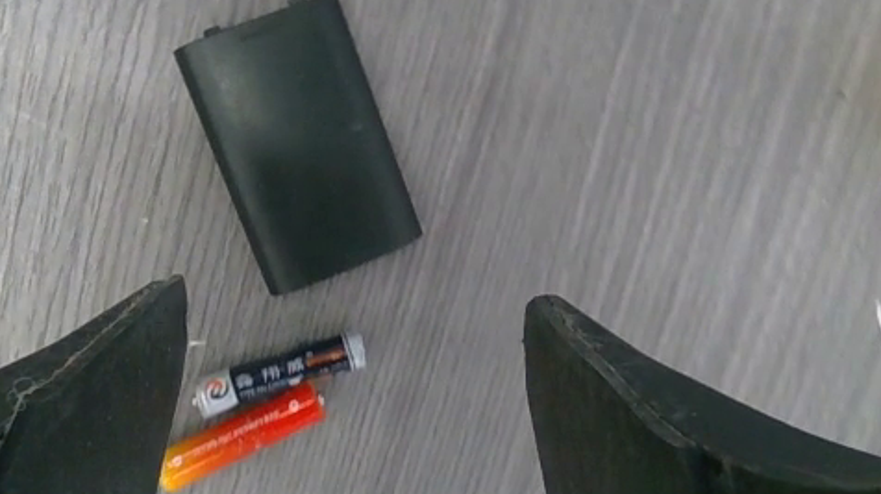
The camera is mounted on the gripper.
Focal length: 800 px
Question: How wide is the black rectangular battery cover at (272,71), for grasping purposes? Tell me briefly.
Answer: The black rectangular battery cover at (272,71) is roughly 0.038 m across.

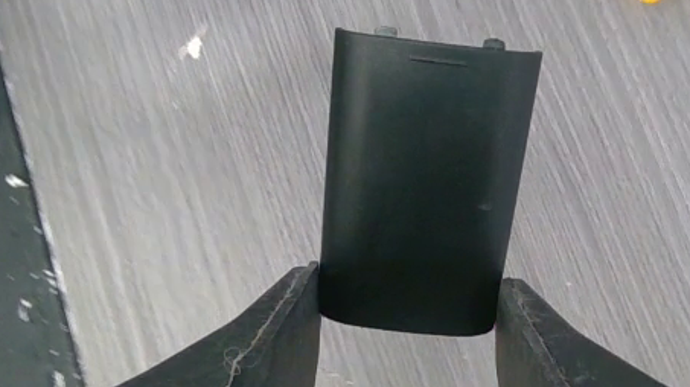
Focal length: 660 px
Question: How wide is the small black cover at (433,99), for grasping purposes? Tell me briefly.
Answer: The small black cover at (433,99) is roughly 0.038 m across.

